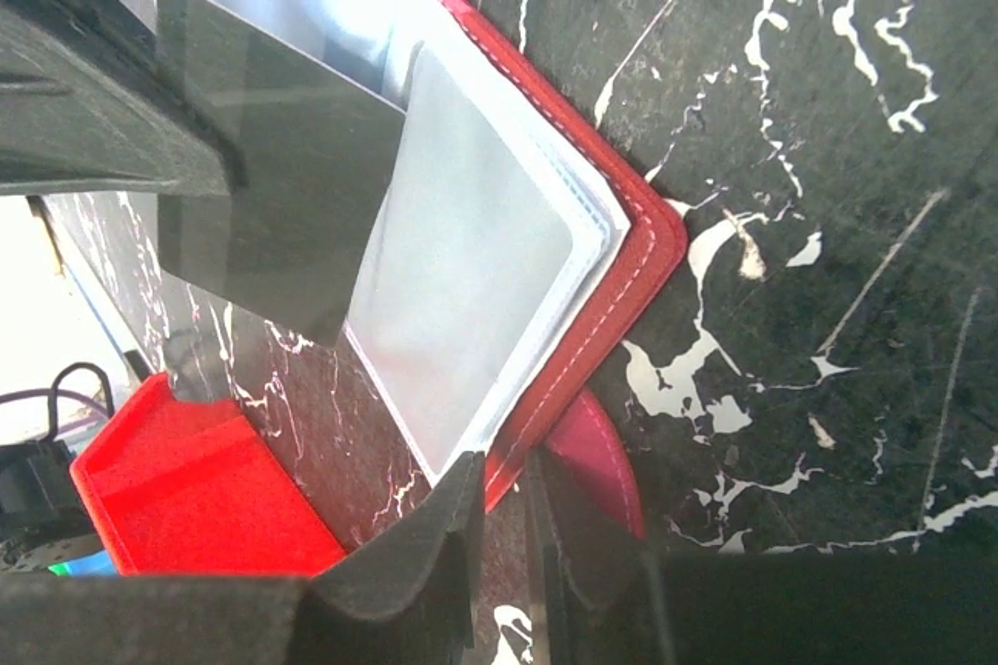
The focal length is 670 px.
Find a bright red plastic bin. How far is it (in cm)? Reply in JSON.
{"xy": [196, 504], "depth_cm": 28.8}
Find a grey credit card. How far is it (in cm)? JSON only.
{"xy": [264, 245], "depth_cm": 17.0}
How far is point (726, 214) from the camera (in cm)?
9.5
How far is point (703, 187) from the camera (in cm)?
9.6
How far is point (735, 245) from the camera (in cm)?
9.6
